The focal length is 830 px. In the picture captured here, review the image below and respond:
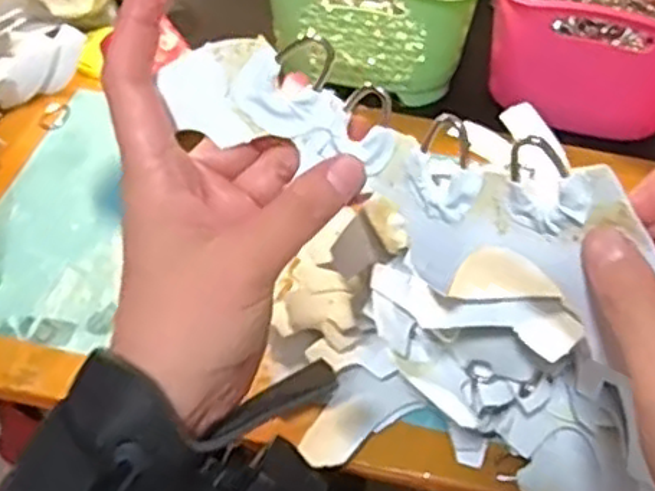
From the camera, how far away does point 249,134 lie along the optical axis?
31.9 centimetres

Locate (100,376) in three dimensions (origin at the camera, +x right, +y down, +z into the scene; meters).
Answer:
(-0.081, 0.047, 0.306)

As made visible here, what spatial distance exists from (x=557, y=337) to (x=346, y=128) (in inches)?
5.60

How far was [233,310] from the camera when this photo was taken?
0.953ft

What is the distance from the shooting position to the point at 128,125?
11.84 inches

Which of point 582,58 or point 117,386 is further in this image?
point 582,58

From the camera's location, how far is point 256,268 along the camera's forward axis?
292 millimetres

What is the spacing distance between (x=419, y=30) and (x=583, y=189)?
0.426m

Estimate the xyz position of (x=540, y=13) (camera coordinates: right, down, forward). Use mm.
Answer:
(165, -179, 623)

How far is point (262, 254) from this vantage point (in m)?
0.291

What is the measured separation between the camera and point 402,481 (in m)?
0.509

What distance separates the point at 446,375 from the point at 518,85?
33.3 centimetres

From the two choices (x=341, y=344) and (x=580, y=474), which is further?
(x=341, y=344)

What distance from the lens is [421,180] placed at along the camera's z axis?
0.967 feet

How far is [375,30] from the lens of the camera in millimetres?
661

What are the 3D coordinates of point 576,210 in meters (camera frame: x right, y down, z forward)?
(0.082, -0.011, 0.267)

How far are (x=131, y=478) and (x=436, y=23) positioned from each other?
0.471 metres

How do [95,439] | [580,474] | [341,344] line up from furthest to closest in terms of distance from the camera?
[341,344] > [580,474] > [95,439]

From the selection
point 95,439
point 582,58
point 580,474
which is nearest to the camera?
point 95,439

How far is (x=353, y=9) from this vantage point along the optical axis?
2.130 ft

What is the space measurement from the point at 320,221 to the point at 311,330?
0.239 metres
